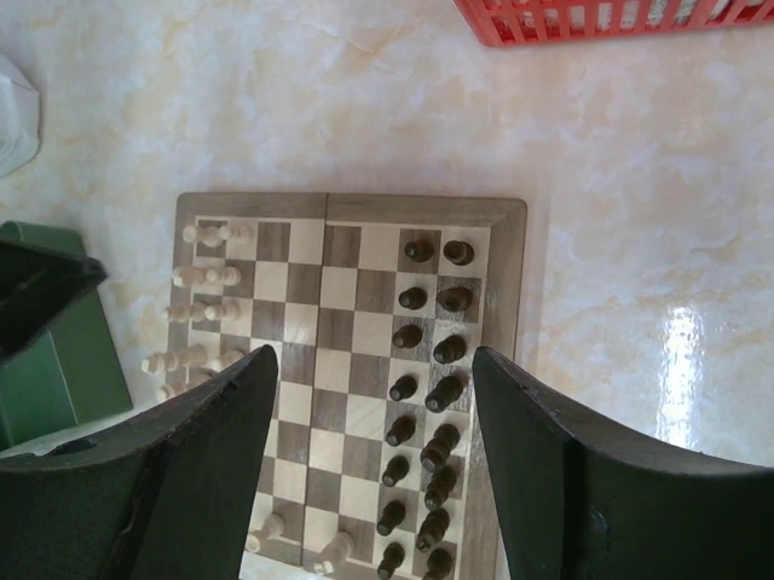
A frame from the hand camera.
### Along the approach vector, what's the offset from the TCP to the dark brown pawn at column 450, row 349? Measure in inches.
3.2 inches.

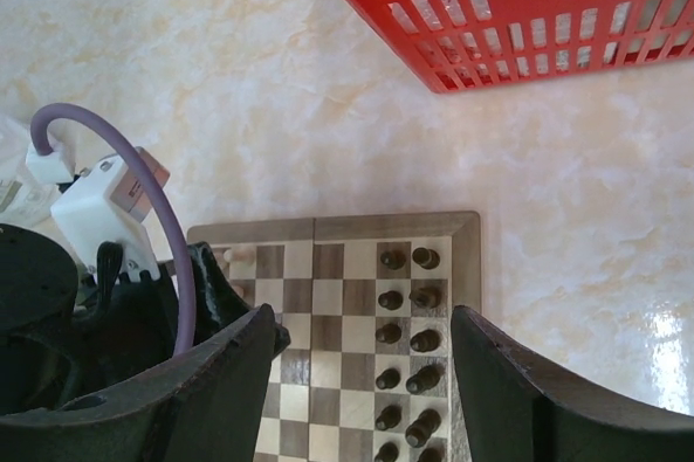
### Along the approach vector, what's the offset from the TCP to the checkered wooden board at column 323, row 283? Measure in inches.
6.2 inches.

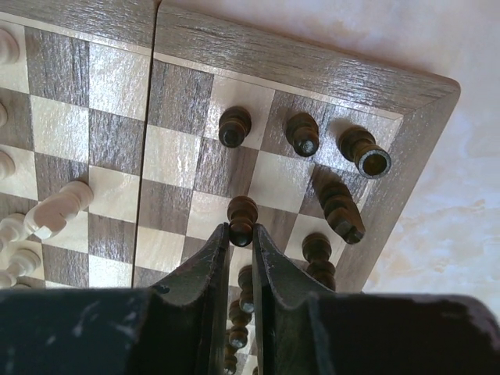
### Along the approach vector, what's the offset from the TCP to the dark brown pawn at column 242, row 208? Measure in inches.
0.4 inches.

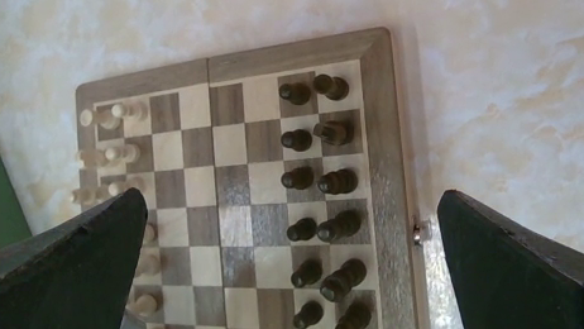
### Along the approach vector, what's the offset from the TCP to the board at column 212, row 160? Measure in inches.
6.0 inches.

